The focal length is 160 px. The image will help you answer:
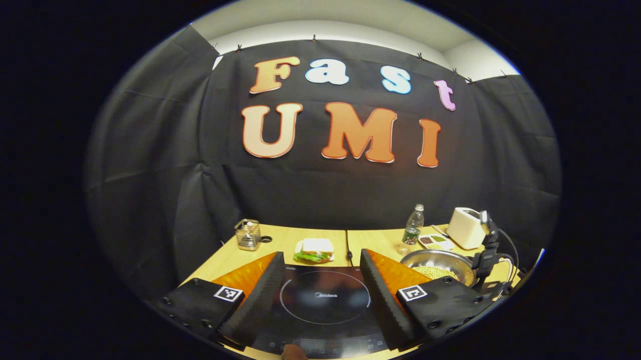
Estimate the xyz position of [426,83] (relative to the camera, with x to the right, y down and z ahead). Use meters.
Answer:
(0.580, -0.608, 0.565)

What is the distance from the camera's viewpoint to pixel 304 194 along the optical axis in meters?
0.746

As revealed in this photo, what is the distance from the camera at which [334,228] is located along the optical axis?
0.790 m

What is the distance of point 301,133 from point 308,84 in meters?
0.286

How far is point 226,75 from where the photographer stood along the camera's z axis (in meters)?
0.596

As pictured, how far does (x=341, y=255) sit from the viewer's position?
0.516m

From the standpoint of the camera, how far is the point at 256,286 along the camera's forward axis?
7.7 centimetres

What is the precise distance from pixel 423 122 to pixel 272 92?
0.747 metres

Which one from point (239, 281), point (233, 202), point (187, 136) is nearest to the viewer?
point (239, 281)

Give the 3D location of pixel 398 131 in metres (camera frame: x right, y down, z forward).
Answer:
(0.369, -0.263, 0.652)

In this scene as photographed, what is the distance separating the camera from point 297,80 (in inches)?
24.38

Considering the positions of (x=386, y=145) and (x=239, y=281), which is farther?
(x=386, y=145)

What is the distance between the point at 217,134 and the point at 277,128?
335mm

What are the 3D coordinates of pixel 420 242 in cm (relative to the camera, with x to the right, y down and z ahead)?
(43.2, 30.1, 54.4)

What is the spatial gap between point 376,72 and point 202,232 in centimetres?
126.9

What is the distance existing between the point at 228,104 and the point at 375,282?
94.7 centimetres

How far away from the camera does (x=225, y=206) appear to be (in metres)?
0.742

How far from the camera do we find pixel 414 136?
2.105 ft

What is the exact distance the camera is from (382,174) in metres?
0.705

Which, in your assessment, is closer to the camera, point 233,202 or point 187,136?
point 187,136

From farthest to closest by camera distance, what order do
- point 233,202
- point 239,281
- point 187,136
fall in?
point 233,202 > point 187,136 > point 239,281

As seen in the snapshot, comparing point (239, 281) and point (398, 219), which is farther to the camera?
point (398, 219)

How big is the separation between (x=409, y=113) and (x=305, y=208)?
2.424ft
